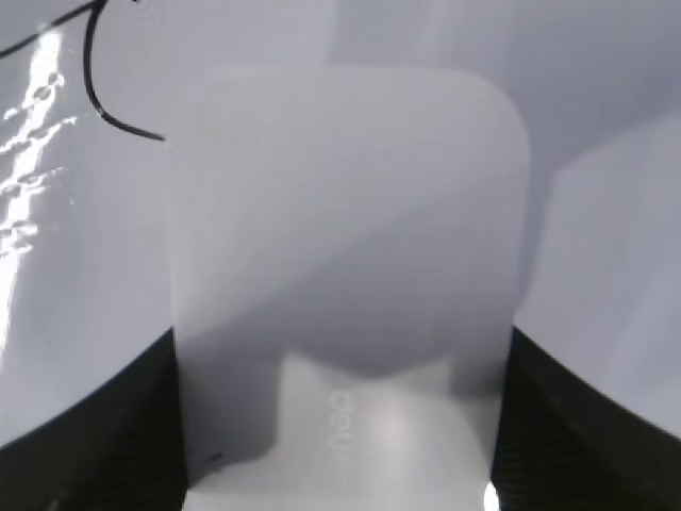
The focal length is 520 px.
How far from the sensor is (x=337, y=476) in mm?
104

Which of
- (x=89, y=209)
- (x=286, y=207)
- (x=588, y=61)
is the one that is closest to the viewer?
(x=286, y=207)

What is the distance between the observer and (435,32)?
164 millimetres

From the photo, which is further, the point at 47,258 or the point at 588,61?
the point at 47,258

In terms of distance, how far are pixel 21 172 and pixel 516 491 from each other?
18.5cm

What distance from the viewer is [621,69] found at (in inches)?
6.36

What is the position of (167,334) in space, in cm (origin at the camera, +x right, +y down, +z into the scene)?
(-3.5, 2.0, 10.4)

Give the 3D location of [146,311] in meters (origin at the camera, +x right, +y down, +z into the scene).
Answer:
(-0.074, 0.028, 0.198)

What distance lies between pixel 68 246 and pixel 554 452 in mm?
177

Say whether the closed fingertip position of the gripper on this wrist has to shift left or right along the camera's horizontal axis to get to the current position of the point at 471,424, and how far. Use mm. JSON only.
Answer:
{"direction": "right", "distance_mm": 27}

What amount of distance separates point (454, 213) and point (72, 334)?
0.556 ft

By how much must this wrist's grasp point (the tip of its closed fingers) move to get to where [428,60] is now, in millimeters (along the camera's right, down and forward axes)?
(28, -81, 46)

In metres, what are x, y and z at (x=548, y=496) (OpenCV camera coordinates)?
(0.031, 0.040, 0.081)

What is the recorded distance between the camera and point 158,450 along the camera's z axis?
87 millimetres

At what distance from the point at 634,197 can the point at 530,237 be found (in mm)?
34

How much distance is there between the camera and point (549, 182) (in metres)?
0.172

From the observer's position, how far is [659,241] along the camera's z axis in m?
0.173

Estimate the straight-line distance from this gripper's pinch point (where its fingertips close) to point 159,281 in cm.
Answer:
9.9

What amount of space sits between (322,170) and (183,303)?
0.116ft

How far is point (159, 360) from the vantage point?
0.094 m

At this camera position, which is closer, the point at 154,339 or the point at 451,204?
the point at 451,204

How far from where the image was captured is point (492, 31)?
0.534 ft

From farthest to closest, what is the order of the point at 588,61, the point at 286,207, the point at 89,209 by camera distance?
the point at 89,209, the point at 588,61, the point at 286,207

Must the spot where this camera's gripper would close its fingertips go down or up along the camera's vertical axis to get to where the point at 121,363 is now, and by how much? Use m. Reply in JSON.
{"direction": "down", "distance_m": 0.024}

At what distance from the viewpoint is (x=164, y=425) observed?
3.54 inches

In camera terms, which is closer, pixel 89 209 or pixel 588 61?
pixel 588 61

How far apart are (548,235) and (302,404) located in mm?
113
